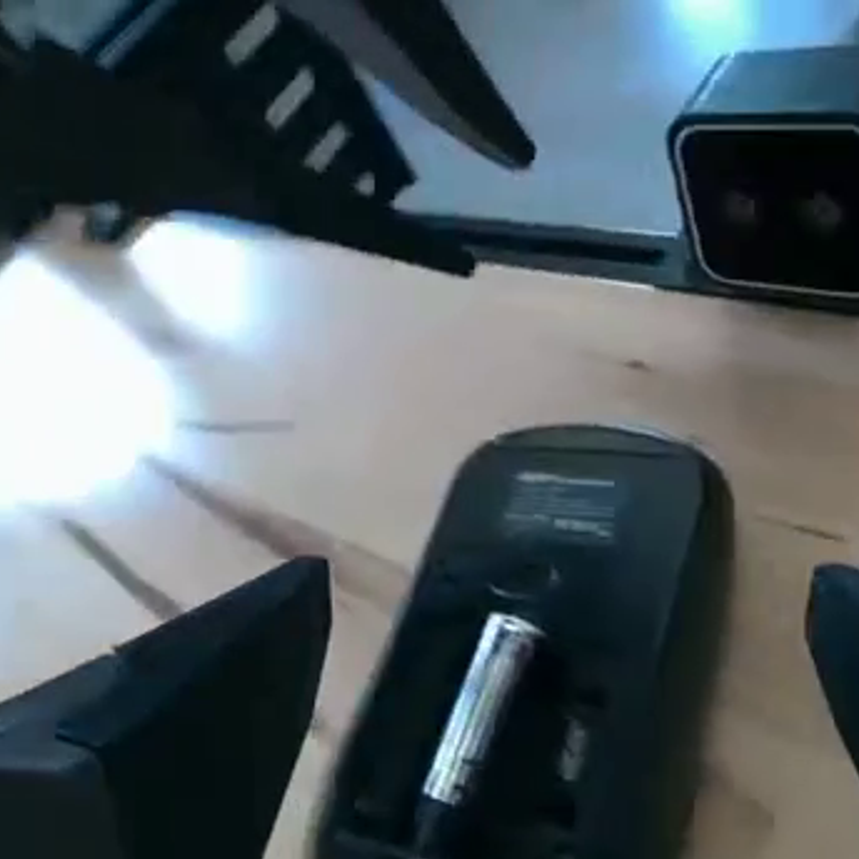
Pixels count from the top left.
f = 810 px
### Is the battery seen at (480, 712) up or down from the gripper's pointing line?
Down

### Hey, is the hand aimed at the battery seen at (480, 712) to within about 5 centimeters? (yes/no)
Yes

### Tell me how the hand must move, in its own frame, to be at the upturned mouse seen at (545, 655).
0.3 centimeters to the left, 2.6 centimeters down, 2.5 centimeters forward

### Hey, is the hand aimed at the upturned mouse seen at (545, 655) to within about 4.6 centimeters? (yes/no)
Yes

